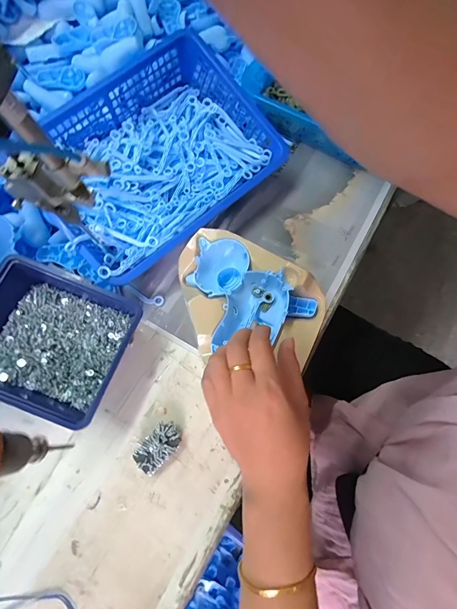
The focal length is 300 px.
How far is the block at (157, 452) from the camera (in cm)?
33.4
